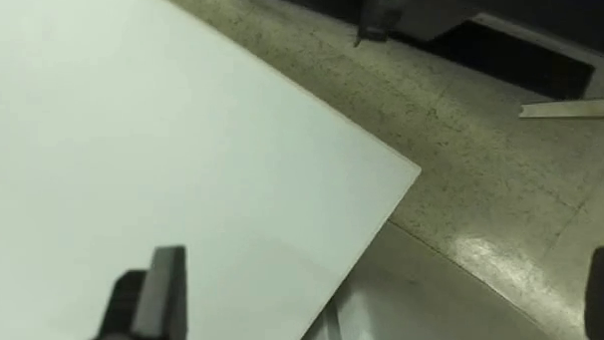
The camera sees point (211, 60) at a depth of 61.6 cm.
Point (251, 226) lies at a distance from point (211, 60) of about 14.6 cm.
The difference in camera distance, point (308, 36) minus point (37, 243), is 77.7 cm.
The 3D distance between point (308, 36) and point (294, 329) comes to 87.4 cm.
Judging by eye, point (368, 100) is 142.3 cm from the camera.
